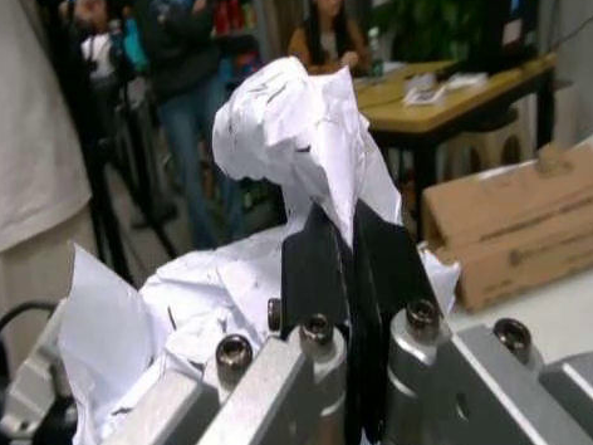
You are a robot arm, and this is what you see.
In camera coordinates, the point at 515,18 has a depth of 1.453 m.
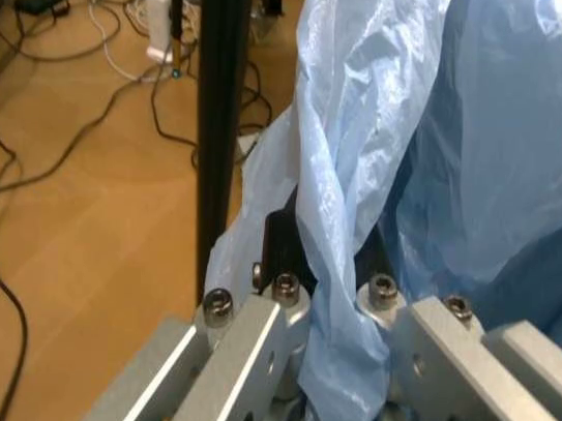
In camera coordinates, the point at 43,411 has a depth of 0.513 m.
